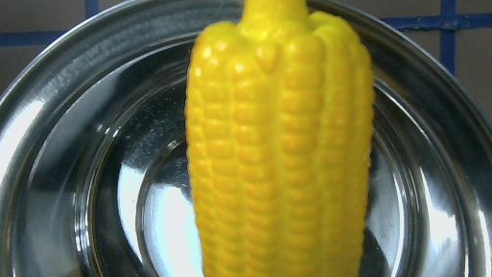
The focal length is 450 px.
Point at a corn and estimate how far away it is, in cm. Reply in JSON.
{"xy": [280, 91], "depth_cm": 10.9}
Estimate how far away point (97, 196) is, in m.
0.25
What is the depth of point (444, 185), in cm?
19.4
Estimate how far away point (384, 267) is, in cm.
23.8
